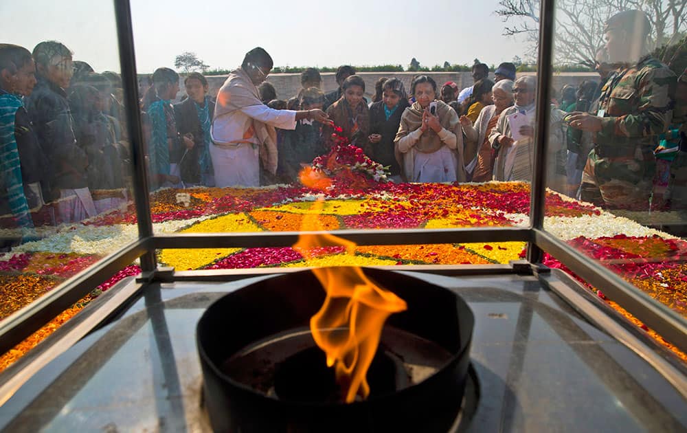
Depth of the scarf at pixel 244,98 from the viewer? Use m. Tell me briefly.
Answer:
The depth of the scarf at pixel 244,98 is 4.72 m.
